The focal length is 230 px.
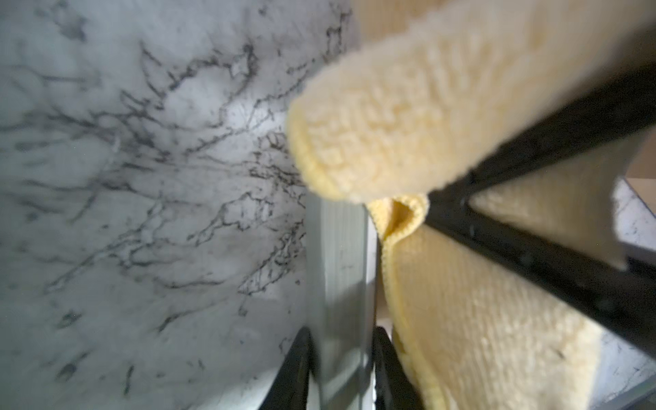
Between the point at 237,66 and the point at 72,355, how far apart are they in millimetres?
89

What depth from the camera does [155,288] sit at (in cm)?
6.9

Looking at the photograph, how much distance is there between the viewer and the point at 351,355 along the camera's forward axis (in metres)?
0.075

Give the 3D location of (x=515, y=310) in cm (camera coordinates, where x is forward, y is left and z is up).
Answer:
(6.3, -5.0, -2.6)

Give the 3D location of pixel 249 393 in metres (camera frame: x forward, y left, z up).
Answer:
(0.086, 0.031, -0.065)

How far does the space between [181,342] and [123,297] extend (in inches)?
0.85

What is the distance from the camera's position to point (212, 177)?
68 mm

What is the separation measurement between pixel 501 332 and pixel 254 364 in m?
0.081

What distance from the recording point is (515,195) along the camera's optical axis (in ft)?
0.196

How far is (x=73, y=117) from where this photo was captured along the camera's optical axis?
5.5 cm

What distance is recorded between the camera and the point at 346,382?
7.6 cm

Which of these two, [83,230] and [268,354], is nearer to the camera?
[83,230]

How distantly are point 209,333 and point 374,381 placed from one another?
57 millimetres

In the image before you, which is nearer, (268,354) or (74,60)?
(74,60)

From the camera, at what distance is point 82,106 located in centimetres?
5.5

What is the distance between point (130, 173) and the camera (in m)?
0.061

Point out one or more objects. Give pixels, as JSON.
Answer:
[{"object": "cloth", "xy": [390, 123]}]
